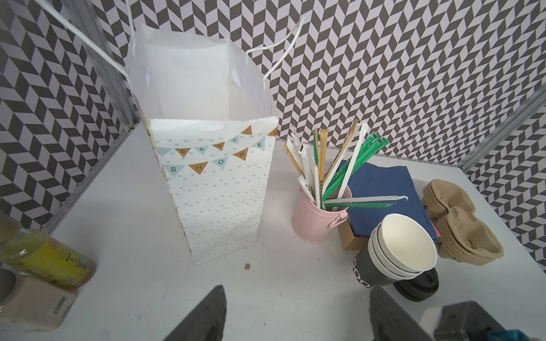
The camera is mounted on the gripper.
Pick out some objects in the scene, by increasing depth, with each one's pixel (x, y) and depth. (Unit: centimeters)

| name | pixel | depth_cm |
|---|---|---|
| white paper gift bag | [188, 190] | 21.0 |
| paper cup | [382, 257] | 29.3 |
| paper cup | [405, 243] | 31.6 |
| paper cup | [367, 269] | 33.2 |
| pink metal bucket | [312, 224] | 36.5 |
| black plastic lid | [428, 280] | 37.2 |
| brown cardboard box | [349, 241] | 39.7 |
| blue napkin | [370, 180] | 48.7 |

